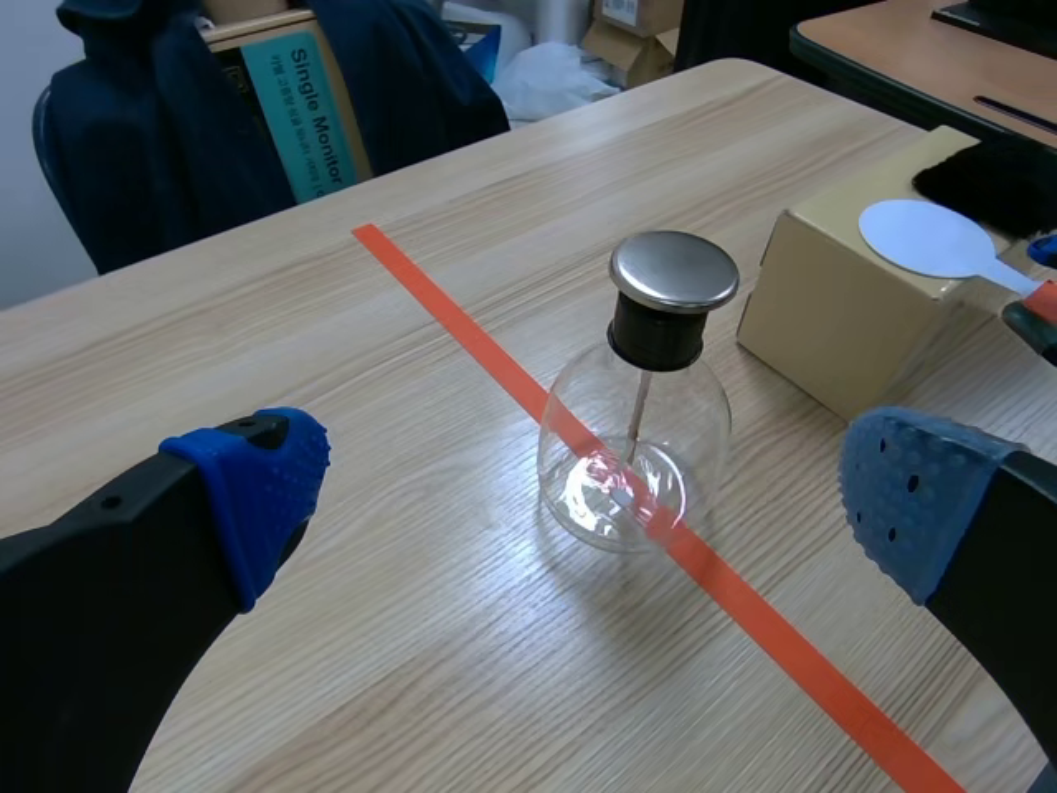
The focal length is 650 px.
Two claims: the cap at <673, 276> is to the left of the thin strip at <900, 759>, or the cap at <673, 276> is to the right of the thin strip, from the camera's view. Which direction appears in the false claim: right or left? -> right
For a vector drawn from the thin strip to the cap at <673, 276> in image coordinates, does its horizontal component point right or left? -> left
